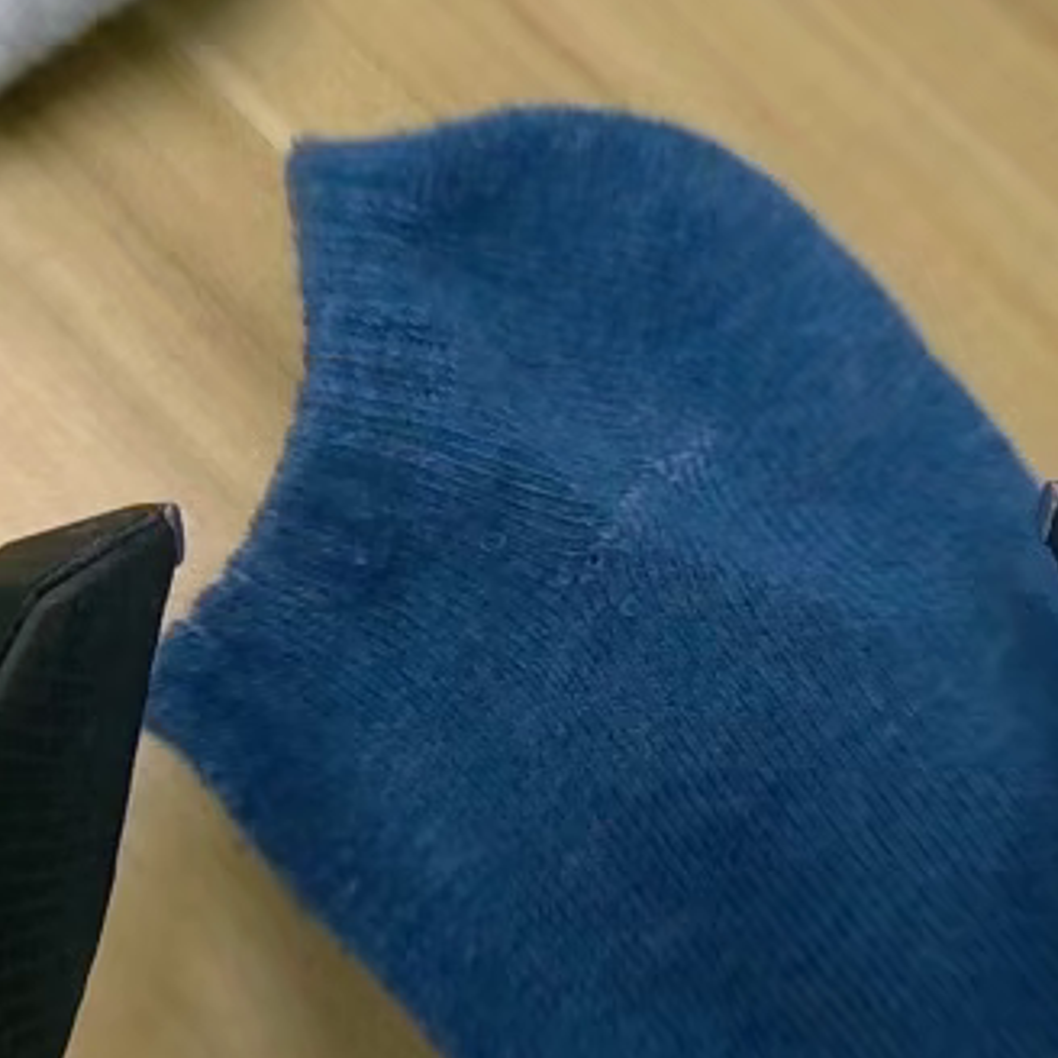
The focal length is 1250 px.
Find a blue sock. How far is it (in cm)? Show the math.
Position in the image: (633, 672)
Edge pixels: (401, 999), (1023, 476)
Apparent span = √((1023 - 401)² + (999 - 476)²) = 813 px
Actual span ≈ 7.8 cm
Depth = focal length × actual span / apparent span = 1250 × 7.8 / 813 = 12.0 cm
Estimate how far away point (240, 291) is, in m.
0.141
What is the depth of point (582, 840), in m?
0.109
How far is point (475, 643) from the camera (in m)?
0.114
